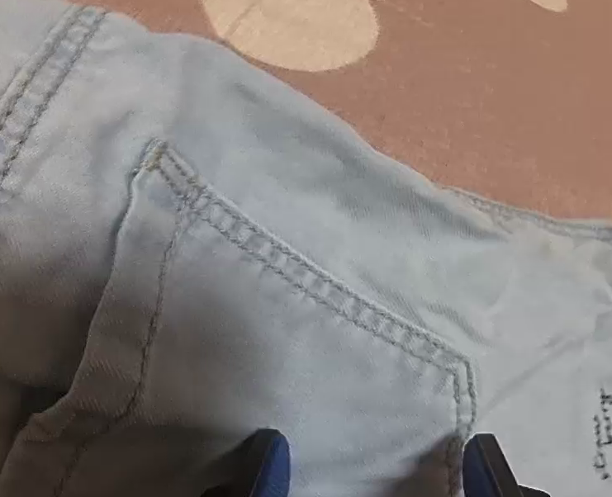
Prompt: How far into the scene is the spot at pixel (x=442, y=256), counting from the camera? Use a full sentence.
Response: The spot at pixel (x=442, y=256) lies at roughly 0.134 metres from the camera.

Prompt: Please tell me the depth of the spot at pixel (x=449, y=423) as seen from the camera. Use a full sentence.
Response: The distance between the lens and the spot at pixel (x=449, y=423) is 0.121 metres.

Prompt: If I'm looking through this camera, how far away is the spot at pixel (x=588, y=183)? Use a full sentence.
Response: The spot at pixel (x=588, y=183) appears at a camera distance of 0.200 metres.

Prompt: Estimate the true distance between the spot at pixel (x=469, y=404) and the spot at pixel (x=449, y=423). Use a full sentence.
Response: The real-world distance between the spot at pixel (x=469, y=404) and the spot at pixel (x=449, y=423) is approximately 0.009 metres.

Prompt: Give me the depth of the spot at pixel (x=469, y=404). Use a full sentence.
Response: Seen from the camera, the spot at pixel (x=469, y=404) lies at a depth of 0.125 metres.

